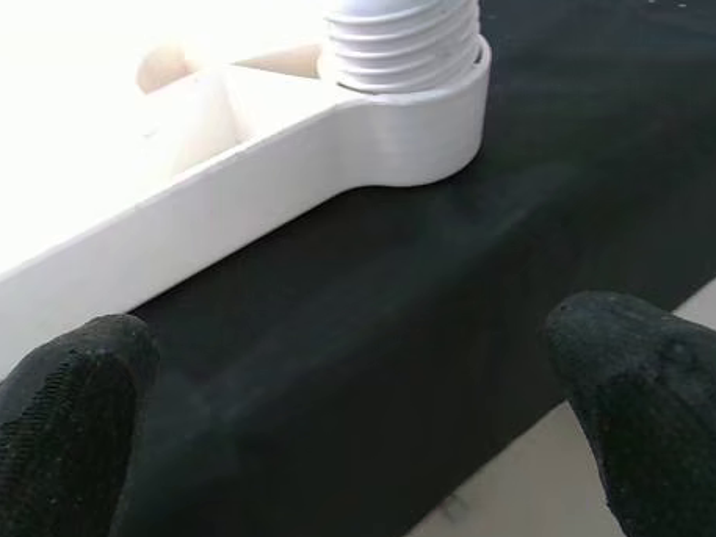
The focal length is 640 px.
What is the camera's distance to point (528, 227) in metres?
0.231

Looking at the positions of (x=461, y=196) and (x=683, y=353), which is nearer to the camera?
(x=683, y=353)

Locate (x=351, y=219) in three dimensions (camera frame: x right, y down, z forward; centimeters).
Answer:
(-0.3, -1.8, 23.8)

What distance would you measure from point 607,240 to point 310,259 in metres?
0.115

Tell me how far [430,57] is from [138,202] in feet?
0.361

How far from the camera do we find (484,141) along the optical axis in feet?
0.853

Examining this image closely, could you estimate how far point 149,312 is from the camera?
21.6cm

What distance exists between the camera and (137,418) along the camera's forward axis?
0.085 metres

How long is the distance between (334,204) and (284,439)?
0.092 meters

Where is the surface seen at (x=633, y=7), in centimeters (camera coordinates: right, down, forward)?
(13.4, -12.8, 31.7)

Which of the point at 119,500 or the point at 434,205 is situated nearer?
the point at 119,500

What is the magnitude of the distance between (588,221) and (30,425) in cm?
21.4

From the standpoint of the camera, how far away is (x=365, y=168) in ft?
0.792

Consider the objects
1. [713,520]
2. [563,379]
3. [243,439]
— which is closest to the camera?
[713,520]

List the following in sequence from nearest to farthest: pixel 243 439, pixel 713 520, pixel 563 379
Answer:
1. pixel 713 520
2. pixel 563 379
3. pixel 243 439

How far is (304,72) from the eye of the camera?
26.5cm

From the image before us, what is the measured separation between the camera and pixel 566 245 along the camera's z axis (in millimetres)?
236

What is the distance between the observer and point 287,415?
195mm

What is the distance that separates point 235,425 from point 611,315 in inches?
5.09

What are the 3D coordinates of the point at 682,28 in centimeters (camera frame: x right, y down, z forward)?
(14.9, -11.1, 30.0)

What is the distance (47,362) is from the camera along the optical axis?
74 mm

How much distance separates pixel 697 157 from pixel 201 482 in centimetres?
22.6

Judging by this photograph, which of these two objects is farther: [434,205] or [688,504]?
[434,205]
